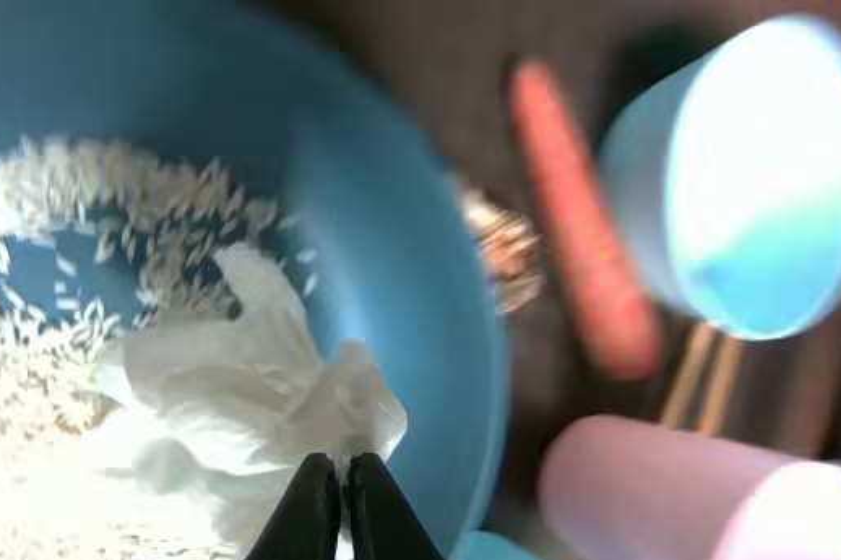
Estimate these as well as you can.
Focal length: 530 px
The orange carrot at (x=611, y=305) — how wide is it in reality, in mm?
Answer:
22
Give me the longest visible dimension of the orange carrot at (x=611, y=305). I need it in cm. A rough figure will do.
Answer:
13
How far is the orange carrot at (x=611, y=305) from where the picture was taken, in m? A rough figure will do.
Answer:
0.21
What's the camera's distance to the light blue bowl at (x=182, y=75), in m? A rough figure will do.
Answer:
0.14
